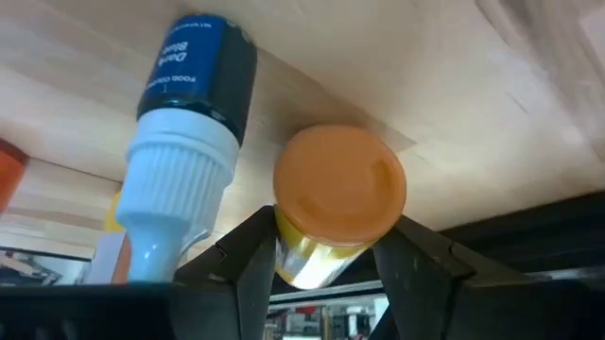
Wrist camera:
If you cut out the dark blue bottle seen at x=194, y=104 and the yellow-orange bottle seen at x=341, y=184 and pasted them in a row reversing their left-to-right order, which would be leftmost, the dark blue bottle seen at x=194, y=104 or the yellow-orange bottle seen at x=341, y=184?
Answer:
the yellow-orange bottle
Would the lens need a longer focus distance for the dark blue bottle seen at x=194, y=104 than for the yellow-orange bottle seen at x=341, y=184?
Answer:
no
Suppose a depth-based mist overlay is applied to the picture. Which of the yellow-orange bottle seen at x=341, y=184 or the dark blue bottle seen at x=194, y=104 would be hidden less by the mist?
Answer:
the dark blue bottle
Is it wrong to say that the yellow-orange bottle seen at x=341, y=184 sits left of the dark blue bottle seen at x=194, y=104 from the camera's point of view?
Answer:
yes
